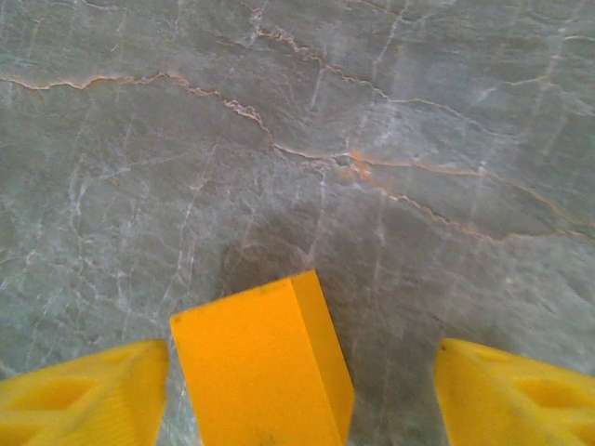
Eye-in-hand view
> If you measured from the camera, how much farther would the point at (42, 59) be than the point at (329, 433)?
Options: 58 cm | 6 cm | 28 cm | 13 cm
6 cm
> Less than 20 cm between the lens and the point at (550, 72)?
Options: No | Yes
Yes
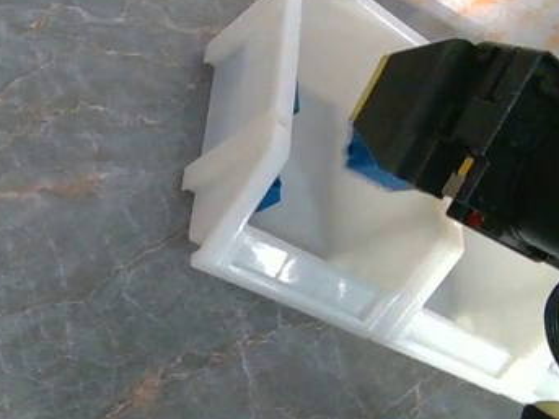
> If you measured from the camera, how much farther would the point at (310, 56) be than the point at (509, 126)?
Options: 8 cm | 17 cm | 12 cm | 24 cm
17 cm
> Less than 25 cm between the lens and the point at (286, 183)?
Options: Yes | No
No
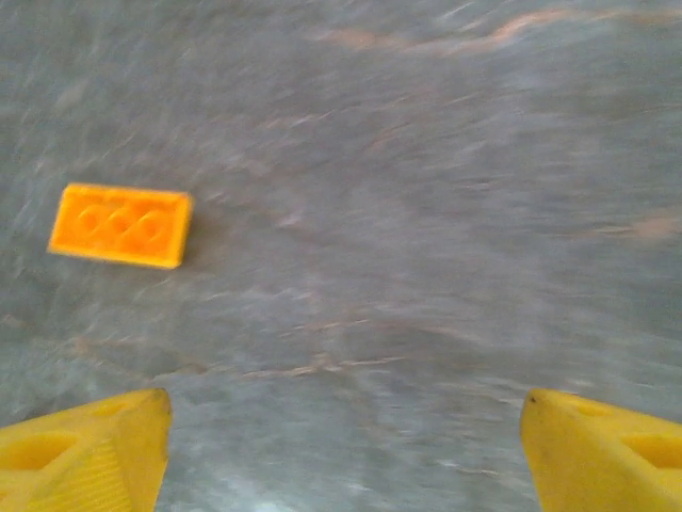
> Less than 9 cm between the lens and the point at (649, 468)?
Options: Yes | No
Yes
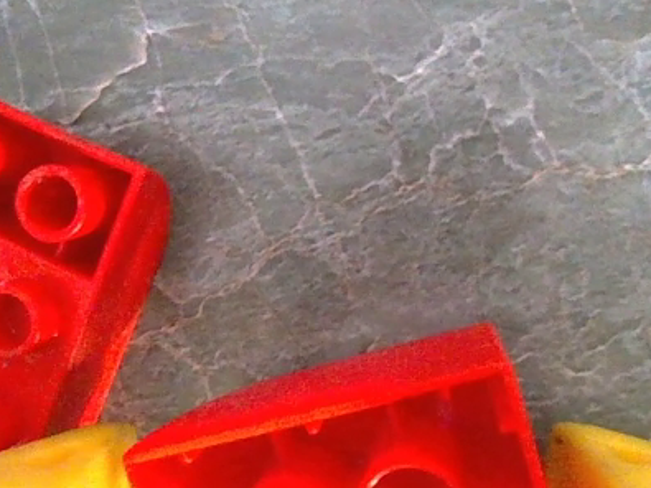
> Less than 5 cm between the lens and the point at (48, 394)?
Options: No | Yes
No
